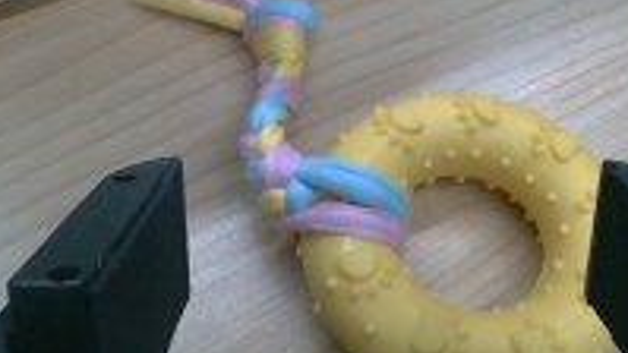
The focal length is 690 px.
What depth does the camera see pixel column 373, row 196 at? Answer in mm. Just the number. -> 132
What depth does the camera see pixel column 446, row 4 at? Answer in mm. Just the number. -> 188
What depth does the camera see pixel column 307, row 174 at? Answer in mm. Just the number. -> 135
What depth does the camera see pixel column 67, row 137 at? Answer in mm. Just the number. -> 162
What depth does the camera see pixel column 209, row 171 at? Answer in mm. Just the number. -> 160
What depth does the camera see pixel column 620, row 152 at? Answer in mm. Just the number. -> 169
